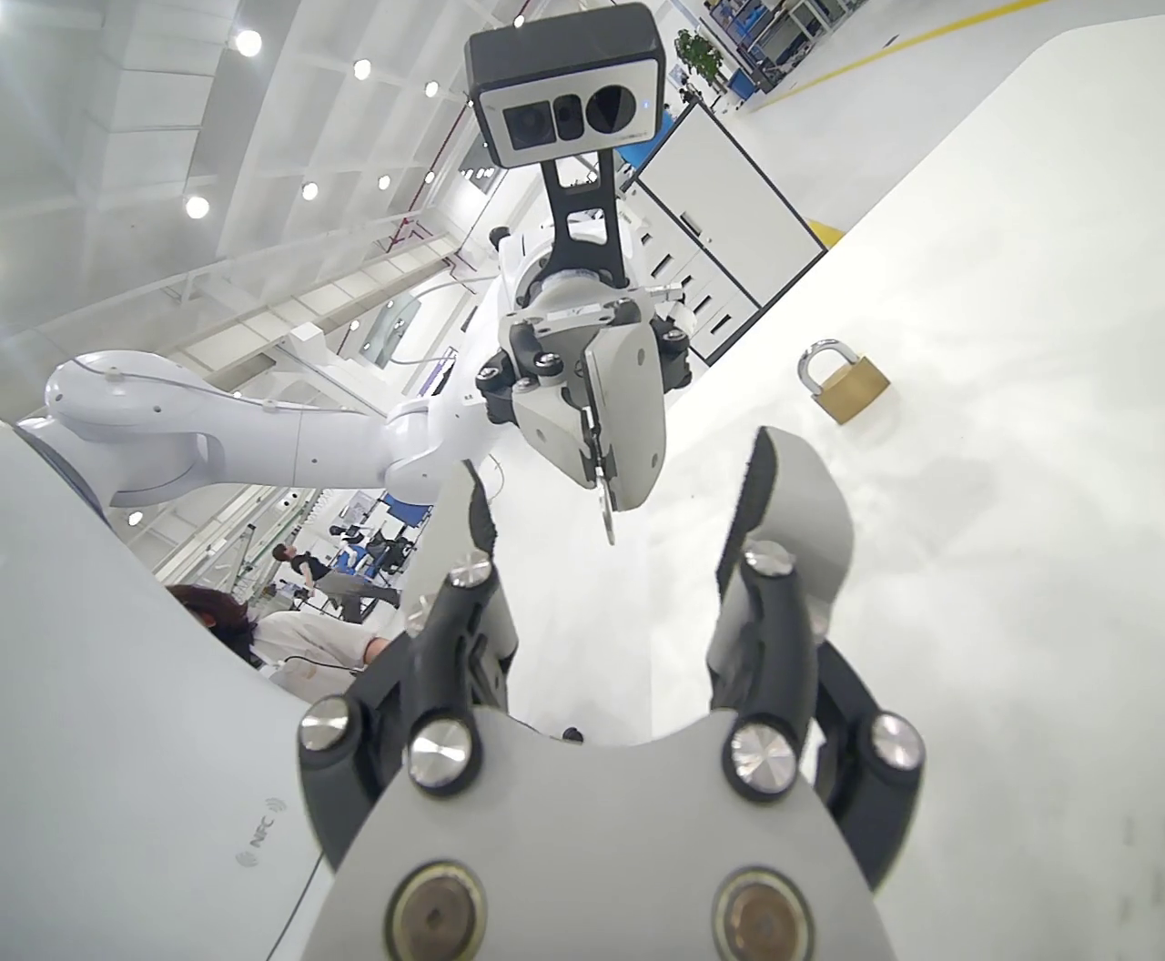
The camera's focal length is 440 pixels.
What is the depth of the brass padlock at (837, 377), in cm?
28.9
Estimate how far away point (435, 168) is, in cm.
525.5
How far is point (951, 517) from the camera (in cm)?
21.4
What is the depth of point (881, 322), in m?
0.34
